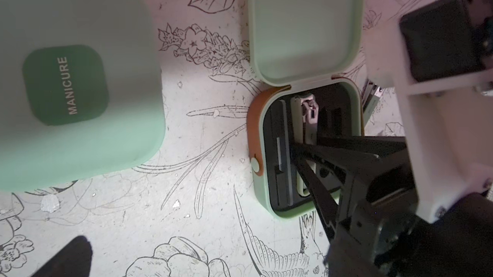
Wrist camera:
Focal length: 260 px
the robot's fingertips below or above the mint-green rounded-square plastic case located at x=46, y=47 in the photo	below
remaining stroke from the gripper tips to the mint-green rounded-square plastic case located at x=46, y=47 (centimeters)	7.6
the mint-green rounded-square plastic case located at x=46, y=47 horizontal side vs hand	left
